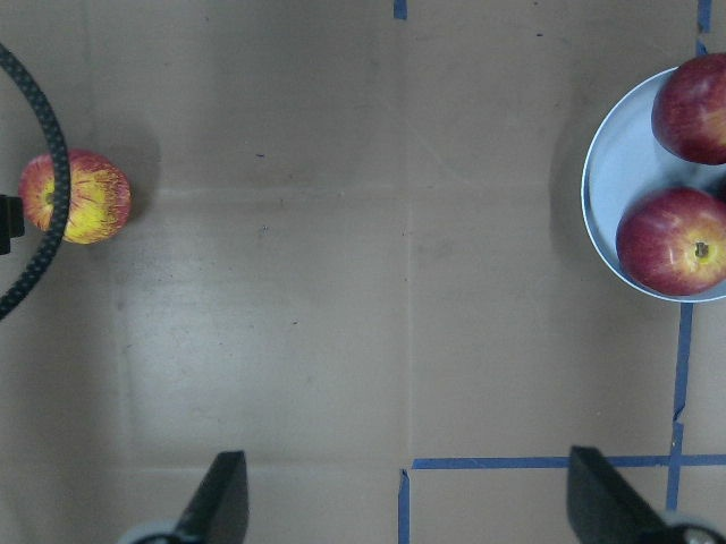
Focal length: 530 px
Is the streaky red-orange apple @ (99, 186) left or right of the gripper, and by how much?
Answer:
20.6 cm to the left.
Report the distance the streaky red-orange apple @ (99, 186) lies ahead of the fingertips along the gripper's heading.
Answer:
Roughly 22.8 cm.
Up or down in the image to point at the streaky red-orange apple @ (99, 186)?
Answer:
Up.
